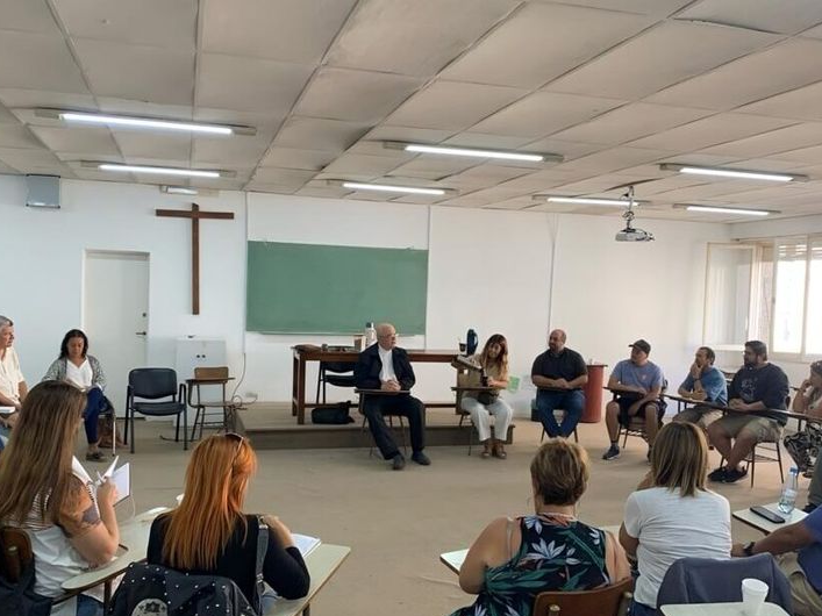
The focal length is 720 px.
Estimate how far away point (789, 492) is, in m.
2.962
